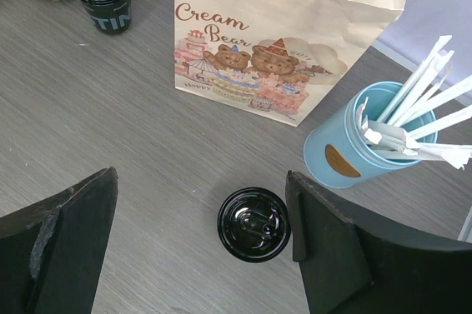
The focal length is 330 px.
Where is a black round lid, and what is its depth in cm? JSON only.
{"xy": [253, 227], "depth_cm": 40.8}
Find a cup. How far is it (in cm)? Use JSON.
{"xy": [339, 160], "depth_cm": 42.4}
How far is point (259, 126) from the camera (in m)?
0.531
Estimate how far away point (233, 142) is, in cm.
51.8
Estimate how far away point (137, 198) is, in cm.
47.8
